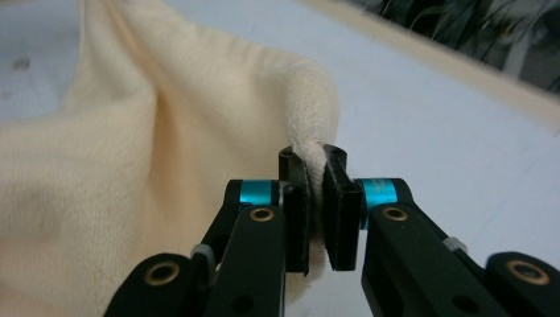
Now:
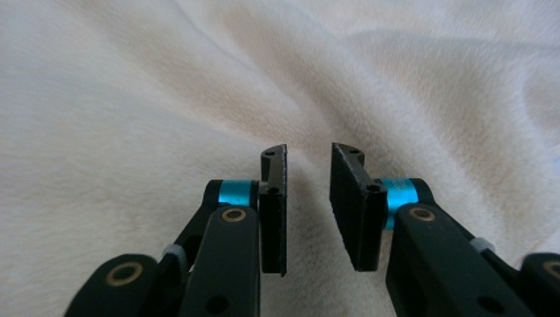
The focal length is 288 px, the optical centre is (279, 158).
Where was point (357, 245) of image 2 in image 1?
on the gripper
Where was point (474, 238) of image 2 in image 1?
on the gripper
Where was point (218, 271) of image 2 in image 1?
on the gripper
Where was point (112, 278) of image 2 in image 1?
on the gripper
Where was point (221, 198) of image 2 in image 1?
on the gripper
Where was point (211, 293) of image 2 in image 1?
on the gripper
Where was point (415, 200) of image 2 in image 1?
on the gripper
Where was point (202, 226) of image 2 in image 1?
on the gripper
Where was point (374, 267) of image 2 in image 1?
on the gripper
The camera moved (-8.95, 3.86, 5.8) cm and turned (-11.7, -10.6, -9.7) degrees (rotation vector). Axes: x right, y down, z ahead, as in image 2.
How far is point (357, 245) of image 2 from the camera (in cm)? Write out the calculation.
In image 1: it moves with the camera, so can't triangulate
Depth: about 7.8 cm
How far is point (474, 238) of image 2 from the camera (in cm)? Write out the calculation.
In image 1: it moves with the camera, so can't triangulate
Depth: about 6.4 cm
